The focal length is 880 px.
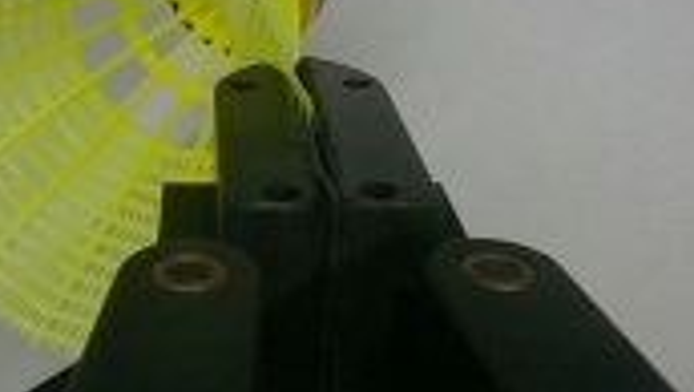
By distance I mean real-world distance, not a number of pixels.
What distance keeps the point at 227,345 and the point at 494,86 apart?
0.14 m

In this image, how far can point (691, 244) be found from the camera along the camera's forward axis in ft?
0.68

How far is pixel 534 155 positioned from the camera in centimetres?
20.0

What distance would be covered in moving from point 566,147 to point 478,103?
0.02 m

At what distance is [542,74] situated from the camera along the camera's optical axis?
0.662 feet

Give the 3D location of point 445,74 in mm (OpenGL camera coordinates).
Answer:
(21, 27, -197)

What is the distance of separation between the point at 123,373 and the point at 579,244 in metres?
0.15

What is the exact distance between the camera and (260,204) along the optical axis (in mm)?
87

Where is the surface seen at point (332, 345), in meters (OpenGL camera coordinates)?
(-0.002, -0.015, -0.089)

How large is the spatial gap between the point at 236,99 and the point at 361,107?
1.7cm

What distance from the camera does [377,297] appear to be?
0.290 feet

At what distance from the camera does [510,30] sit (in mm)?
201

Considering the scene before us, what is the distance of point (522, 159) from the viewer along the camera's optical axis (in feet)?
0.65

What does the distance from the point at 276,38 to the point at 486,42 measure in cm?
7.8

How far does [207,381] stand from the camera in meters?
0.07

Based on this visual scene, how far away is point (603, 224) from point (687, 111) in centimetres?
3.3

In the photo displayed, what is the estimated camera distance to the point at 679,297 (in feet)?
0.67

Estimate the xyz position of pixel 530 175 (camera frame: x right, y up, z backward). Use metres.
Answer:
(0.039, 0.005, -0.199)
